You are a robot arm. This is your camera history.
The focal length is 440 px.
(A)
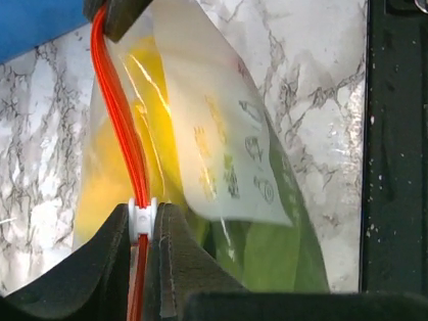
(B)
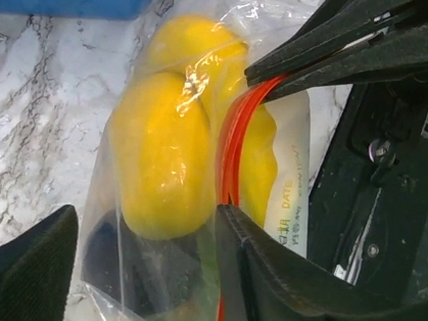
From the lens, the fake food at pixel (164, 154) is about 8.0 inches away.
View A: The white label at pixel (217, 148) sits 7.1 inches from the camera.
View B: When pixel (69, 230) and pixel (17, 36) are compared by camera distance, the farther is pixel (17, 36).
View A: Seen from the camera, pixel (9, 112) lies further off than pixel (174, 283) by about 12.6 inches.
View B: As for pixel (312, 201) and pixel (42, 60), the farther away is pixel (312, 201).
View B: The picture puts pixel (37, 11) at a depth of 14.4 inches.
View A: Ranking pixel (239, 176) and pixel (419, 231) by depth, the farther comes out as pixel (419, 231).
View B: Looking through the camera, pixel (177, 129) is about 8.0 inches away.
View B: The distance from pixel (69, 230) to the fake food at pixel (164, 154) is 3.0 inches.
